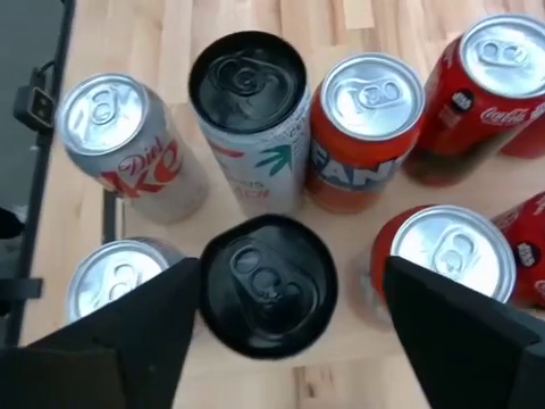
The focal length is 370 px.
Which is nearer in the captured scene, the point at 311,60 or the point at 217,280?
the point at 217,280

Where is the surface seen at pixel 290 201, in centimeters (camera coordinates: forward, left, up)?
(26.1, -1.2, 0.2)

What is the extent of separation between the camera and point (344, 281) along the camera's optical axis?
28.8 centimetres

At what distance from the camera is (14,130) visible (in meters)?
1.52

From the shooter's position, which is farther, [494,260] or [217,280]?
[494,260]

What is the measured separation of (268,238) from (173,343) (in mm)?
67

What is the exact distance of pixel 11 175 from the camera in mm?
1447

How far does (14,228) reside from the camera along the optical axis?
1.20 metres

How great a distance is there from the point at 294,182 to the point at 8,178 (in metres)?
1.62

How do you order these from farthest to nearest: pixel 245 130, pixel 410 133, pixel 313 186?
pixel 313 186
pixel 410 133
pixel 245 130

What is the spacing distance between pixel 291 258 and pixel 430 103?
155 millimetres

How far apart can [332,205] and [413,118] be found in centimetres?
10.7

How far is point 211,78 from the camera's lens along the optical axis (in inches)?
6.70

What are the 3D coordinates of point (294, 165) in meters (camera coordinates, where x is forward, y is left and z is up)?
(0.210, -0.012, 0.022)

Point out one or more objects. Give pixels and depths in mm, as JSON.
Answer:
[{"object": "orange can", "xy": [361, 130], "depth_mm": 195}]

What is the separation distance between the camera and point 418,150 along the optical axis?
0.879 feet

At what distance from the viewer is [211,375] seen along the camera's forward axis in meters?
0.27

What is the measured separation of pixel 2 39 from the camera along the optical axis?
168.4 centimetres
